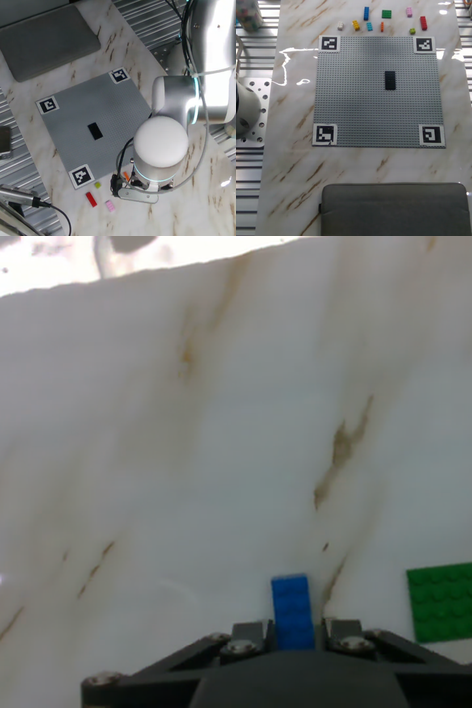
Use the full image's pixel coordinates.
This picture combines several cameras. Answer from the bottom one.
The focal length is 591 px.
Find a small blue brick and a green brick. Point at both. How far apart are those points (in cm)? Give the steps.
Small blue brick: at (292, 610), depth ≈ 25.3 cm
Green brick: at (449, 600), depth ≈ 26.3 cm
Gap across the image ≈ 6.9 cm
Depth gap = 26.3 - 25.3 = 1.0 cm
Straight-line distance = sqrt(gap across the image^2 + depth gap^2) = sqrt(6.9^2 + 1.0^2) = 7.0 cm
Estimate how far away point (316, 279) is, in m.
0.27
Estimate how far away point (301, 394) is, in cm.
26.6
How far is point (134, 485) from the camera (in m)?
0.26
